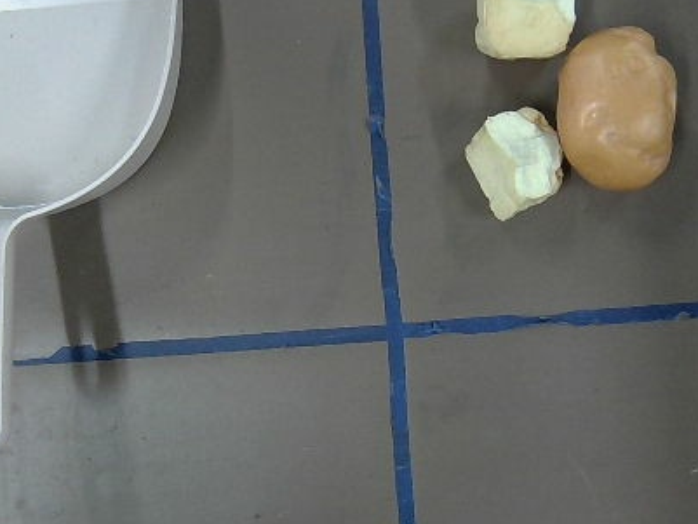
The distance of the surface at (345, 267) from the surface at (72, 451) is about 20.9 cm.
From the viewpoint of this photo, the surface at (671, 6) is 50.8 cm away.
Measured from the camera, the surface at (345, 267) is 50.5 cm away.
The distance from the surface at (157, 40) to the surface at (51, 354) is 20.9 cm.
